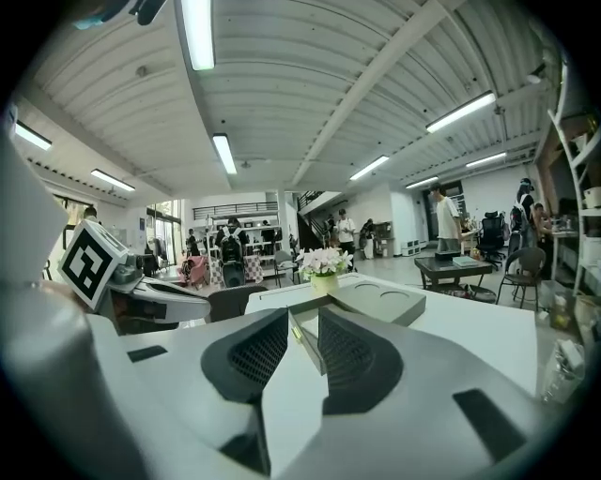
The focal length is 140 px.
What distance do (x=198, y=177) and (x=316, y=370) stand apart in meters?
4.172

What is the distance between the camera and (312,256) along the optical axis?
1.785ft

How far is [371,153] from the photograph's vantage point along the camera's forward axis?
9.429ft

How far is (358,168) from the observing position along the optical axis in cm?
362.8

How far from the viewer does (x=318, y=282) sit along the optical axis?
54.8 cm

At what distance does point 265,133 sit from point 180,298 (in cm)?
275.1

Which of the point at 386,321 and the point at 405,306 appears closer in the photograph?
the point at 386,321

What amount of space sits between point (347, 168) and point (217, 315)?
421.5cm

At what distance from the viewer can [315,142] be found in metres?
2.449

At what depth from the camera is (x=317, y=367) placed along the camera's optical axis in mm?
205

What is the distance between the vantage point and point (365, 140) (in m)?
2.404

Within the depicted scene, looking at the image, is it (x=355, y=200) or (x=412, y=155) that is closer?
(x=412, y=155)

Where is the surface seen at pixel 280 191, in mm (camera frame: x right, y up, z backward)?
(-641, 1441, -4109)

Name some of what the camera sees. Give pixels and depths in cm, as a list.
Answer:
- container (380, 301): 33.6 cm

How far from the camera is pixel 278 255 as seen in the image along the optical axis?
3.224m

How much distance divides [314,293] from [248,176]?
3.840 metres

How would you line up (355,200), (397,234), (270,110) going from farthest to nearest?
1. (355,200)
2. (397,234)
3. (270,110)

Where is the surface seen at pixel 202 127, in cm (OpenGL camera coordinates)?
(-141.9, 160.1, -146.7)
